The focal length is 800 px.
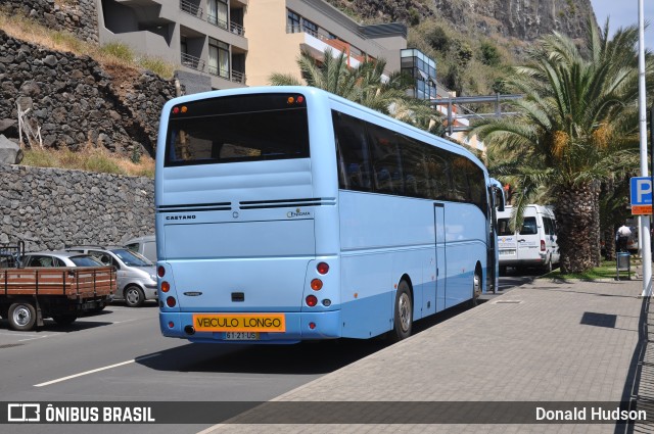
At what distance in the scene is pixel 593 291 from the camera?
21.6 meters

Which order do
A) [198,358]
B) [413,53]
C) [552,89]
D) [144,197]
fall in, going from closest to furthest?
[198,358], [552,89], [144,197], [413,53]

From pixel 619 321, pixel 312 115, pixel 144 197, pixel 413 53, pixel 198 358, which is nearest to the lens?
pixel 312 115

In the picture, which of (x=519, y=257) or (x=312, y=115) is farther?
(x=519, y=257)

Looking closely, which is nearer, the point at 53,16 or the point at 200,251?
the point at 200,251

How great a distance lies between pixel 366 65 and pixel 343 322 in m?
27.1

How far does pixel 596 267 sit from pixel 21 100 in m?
23.2

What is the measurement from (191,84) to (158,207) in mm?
31166

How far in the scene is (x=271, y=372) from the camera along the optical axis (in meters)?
11.4

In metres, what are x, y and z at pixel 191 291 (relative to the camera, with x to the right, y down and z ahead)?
(-1.90, 1.05, 11.27)

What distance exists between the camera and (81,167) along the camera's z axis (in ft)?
105

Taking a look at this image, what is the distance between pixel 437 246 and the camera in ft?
51.7

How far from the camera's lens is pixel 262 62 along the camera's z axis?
52.6 metres

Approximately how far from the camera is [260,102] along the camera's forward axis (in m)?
11.2

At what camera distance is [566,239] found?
27.0 metres

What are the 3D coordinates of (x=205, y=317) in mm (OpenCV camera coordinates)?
(-1687, 1395, 11156)

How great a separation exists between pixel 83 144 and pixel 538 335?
2664 centimetres

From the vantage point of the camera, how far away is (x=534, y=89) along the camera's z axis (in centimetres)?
2781

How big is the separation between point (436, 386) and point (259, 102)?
4679mm

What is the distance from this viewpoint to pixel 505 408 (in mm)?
7816

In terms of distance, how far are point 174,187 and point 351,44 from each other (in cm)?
5432

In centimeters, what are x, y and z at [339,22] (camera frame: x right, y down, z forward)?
(100, -1519, 6266)
